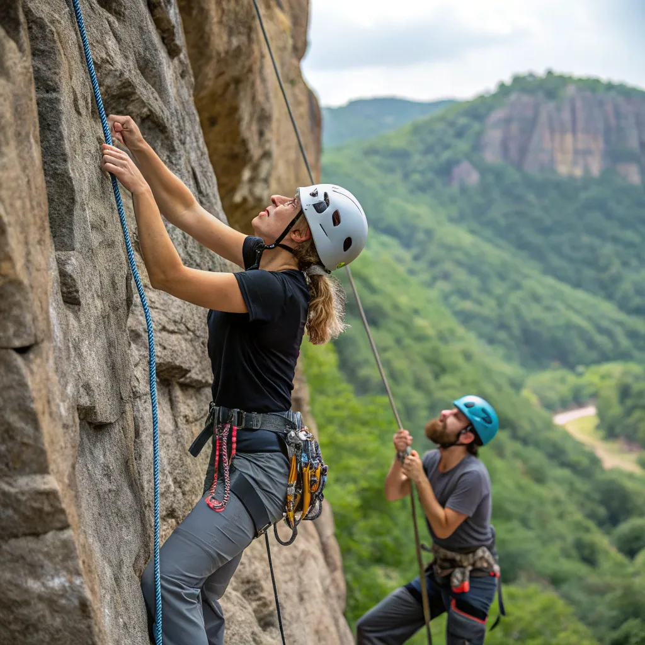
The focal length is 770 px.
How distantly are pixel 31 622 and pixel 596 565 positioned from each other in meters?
38.5

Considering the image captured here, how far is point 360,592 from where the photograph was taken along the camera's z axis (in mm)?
15047

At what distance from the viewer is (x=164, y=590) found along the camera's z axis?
270cm

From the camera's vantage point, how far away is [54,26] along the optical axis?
8.40 feet

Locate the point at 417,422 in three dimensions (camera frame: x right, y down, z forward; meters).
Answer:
(4.90, 5.19, 39.72)

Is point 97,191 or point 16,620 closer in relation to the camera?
point 16,620

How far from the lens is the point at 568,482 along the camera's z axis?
49.6 metres

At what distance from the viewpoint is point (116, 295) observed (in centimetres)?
298

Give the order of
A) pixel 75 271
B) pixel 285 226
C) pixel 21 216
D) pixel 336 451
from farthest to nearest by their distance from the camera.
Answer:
1. pixel 336 451
2. pixel 285 226
3. pixel 75 271
4. pixel 21 216

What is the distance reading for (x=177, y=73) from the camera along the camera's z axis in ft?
15.3

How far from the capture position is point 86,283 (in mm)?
2619

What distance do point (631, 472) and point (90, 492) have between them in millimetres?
59913

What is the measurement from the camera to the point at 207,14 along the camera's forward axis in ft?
19.1

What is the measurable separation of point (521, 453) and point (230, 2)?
4546 cm

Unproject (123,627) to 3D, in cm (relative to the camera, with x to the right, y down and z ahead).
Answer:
(-64, 98, 246)

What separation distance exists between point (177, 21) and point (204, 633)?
3387mm

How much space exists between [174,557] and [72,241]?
1.16 metres

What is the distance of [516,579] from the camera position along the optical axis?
27.9 m

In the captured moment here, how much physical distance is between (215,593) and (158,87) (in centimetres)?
257

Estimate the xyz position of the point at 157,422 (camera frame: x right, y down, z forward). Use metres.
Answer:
(-0.61, 0.37, 2.81)

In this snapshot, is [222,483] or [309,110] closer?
[222,483]

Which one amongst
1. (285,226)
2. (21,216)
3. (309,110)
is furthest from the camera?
(309,110)

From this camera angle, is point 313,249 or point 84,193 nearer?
point 84,193
